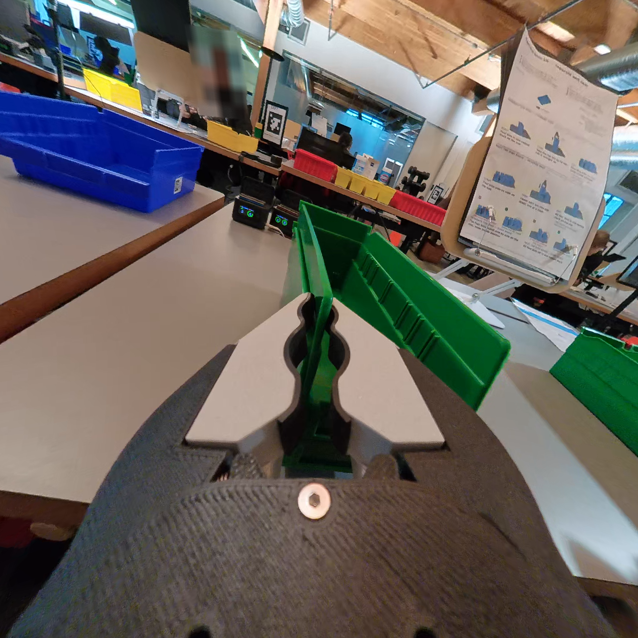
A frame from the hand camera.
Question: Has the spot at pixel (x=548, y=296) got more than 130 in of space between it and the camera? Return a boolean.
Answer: false

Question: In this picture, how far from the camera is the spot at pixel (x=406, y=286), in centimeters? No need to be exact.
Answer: roughly 24 cm

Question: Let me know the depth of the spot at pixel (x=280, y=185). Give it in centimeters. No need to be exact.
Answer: roughly 219 cm

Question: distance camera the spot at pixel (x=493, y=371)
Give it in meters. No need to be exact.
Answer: roughly 0.15 m

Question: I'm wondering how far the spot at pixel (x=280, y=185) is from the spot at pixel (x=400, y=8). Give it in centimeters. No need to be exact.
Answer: roughly 535 cm

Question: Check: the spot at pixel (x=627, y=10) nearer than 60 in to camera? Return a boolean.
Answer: false

